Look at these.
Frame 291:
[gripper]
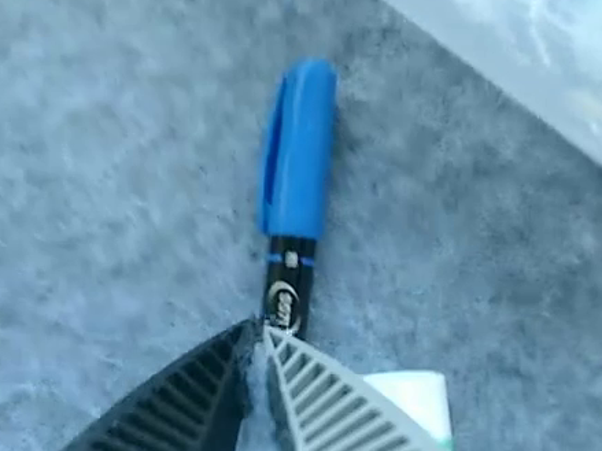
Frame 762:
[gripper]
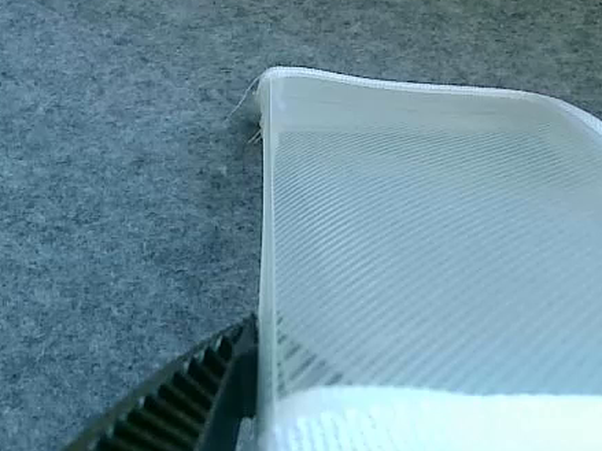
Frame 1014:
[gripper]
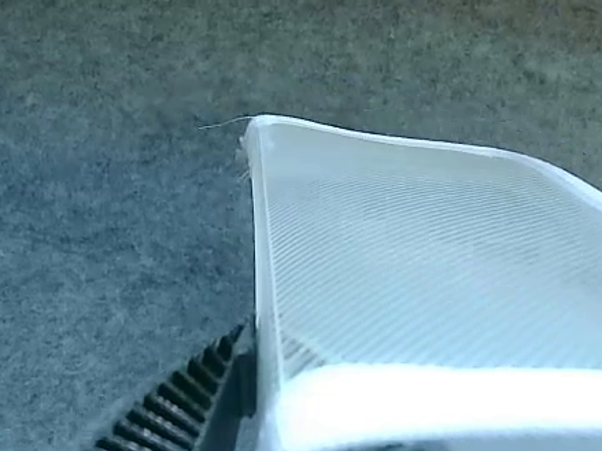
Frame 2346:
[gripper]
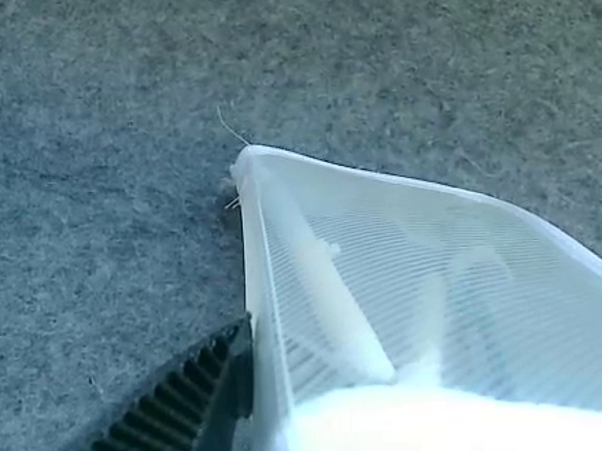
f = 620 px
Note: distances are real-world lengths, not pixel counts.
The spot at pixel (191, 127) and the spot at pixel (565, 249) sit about 7 inches from each other.
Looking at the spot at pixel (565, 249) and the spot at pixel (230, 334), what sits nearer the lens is the spot at pixel (230, 334).
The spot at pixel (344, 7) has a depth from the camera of 13 inches.
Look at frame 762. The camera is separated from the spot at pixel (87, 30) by 12 inches.
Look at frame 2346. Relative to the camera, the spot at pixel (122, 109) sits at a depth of 11 inches.
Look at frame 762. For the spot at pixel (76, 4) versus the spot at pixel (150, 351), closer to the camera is the spot at pixel (150, 351).
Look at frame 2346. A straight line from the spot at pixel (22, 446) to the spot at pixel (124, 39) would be 7 inches long.
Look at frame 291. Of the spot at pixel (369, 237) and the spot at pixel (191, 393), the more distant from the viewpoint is the spot at pixel (369, 237).
